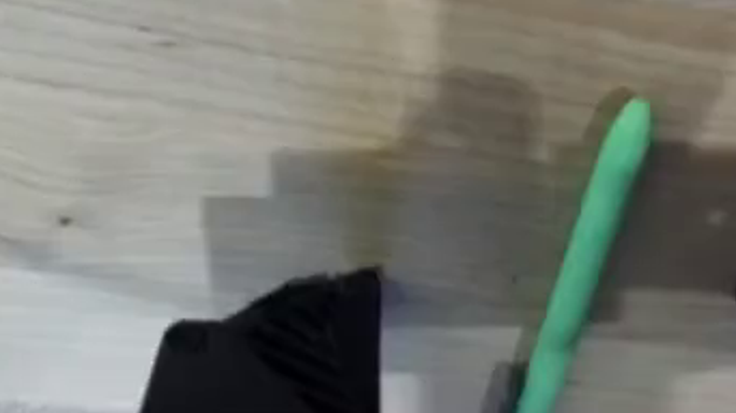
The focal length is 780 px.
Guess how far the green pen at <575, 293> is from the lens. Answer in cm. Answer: 20.0
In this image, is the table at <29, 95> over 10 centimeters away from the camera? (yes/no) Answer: yes
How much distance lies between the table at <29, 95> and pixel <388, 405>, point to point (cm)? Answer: 12.6
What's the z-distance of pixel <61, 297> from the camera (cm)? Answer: 20.9
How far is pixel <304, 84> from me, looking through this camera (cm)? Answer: 18.1
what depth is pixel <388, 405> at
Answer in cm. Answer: 22.7
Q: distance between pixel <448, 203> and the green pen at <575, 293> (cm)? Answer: 4.1
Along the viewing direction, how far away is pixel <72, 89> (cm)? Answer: 18.2
